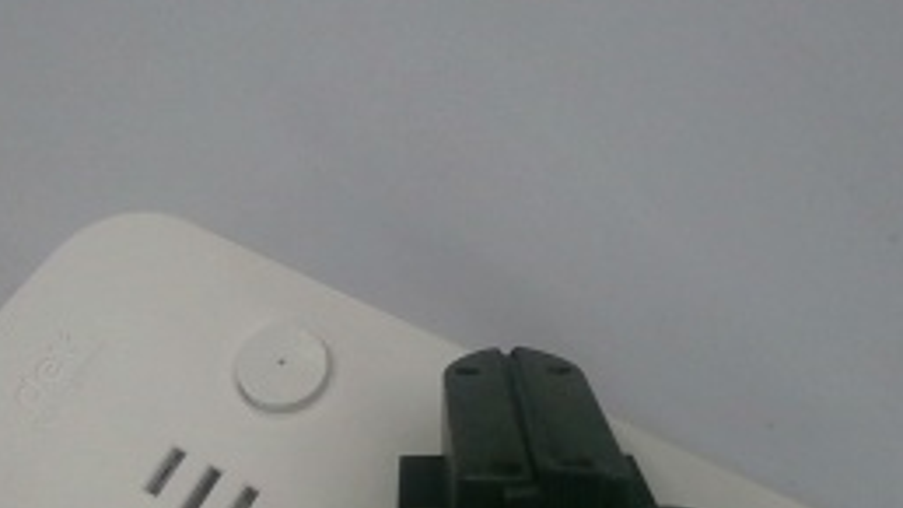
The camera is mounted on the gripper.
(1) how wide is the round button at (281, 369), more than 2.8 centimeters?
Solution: No
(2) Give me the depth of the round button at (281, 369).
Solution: The depth is 11.7 centimeters.
